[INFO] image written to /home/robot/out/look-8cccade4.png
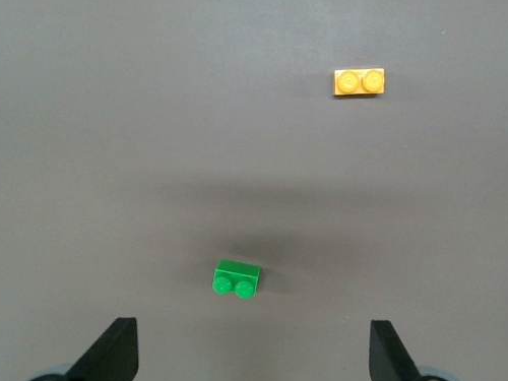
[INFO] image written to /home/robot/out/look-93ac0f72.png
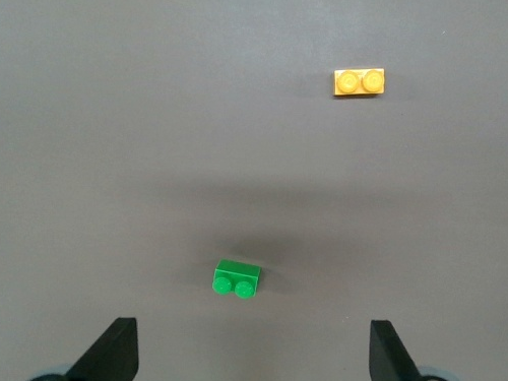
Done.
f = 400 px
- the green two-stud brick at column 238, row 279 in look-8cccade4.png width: 46 mm.
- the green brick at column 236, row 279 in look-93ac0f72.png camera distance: 559 mm.
